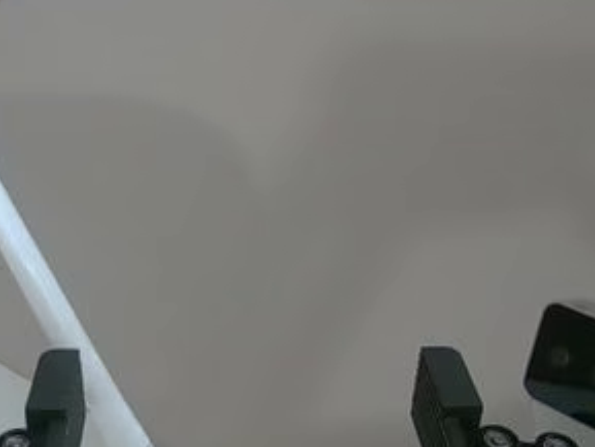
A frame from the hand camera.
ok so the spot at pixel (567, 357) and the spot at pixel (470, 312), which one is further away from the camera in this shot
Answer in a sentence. Comparing how far the spot at pixel (567, 357) and the spot at pixel (470, 312) are from the camera, the farther is the spot at pixel (470, 312).
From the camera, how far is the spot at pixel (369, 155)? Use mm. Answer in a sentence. The spot at pixel (369, 155) sits 623 millimeters from the camera.
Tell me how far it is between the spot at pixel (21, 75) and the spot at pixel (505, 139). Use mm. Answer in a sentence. Between the spot at pixel (21, 75) and the spot at pixel (505, 139), the distance is 384 millimeters.
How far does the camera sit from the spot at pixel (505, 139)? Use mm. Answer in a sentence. Relative to the camera, the spot at pixel (505, 139) sits at a depth of 609 millimeters.
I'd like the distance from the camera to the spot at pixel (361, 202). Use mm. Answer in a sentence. The spot at pixel (361, 202) sits 632 millimeters from the camera.
